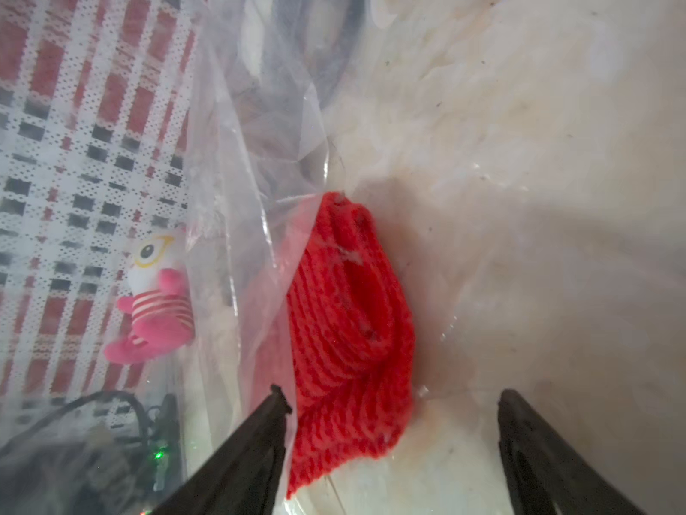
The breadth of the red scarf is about 61 millimetres.
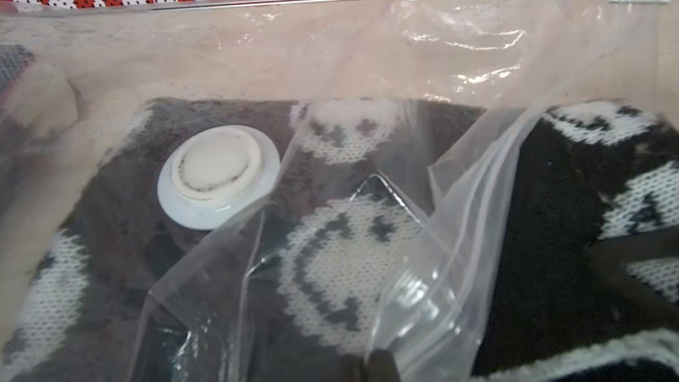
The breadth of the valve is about 79 millimetres.
